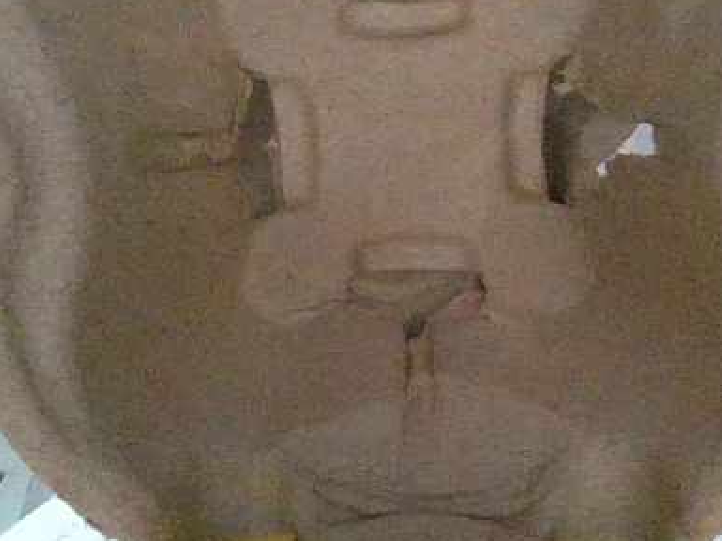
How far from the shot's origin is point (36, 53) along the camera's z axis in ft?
0.26

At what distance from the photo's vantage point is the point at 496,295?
109 mm

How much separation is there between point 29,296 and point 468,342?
0.06 m

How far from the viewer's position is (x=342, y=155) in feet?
0.36

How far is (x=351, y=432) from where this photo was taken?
0.314 feet

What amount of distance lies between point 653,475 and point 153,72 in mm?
81

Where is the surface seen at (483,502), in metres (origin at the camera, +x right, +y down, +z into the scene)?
(0.016, 0.029, 0.092)

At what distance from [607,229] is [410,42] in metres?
0.04

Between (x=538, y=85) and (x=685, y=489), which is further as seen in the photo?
(x=538, y=85)

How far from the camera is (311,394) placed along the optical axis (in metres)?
0.10

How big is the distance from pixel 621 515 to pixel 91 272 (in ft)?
0.23

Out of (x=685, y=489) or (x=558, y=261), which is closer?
(x=685, y=489)

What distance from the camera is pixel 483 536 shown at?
9.0 centimetres

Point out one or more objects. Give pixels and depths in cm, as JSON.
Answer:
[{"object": "cup carrier", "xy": [419, 232], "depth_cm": 11.2}]

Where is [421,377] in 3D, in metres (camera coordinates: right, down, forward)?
(0.008, 0.015, 0.100)

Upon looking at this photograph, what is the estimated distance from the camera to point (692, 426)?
88mm

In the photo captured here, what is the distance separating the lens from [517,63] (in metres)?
0.11
